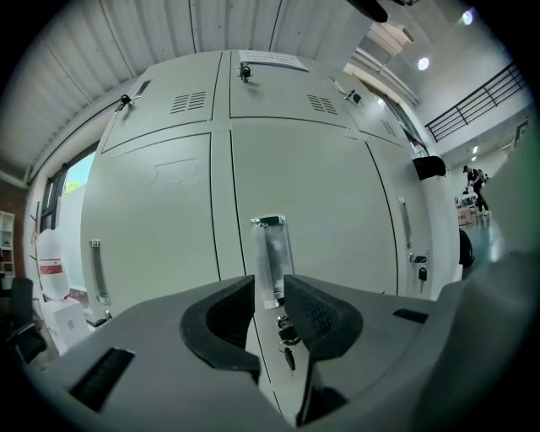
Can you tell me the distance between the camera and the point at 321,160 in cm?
20.3

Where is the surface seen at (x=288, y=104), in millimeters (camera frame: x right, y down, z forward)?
(35, -233, 218)

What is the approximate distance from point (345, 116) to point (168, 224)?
0.436 meters

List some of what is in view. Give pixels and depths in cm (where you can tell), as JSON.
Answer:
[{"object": "handle", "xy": [272, 254], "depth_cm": 16.1}, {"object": "key", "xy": [287, 337]}]

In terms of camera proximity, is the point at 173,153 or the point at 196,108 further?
the point at 196,108

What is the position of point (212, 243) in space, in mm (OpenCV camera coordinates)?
(-75, 37, 151)

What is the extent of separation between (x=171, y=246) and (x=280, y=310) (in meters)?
0.169

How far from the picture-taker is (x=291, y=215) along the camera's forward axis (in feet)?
0.576

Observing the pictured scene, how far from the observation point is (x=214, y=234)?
0.154 m

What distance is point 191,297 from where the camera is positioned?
6.4 centimetres

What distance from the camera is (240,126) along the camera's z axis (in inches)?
7.38

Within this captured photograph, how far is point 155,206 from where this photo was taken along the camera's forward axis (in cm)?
14.4

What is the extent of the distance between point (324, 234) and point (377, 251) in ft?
0.426

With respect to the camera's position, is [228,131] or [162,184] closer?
[162,184]

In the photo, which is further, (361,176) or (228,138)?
(361,176)

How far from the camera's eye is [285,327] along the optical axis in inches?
5.58

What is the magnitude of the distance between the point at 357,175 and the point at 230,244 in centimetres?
25.2

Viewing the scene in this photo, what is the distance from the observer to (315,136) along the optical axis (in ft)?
0.694
